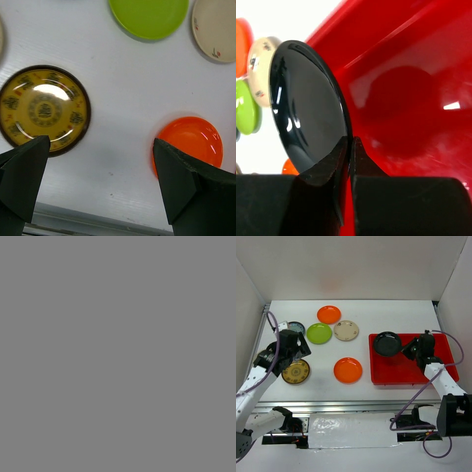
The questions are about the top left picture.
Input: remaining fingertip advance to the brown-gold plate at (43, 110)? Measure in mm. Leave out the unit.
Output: 134
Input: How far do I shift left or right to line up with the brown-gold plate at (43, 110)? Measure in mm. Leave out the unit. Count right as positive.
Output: -103
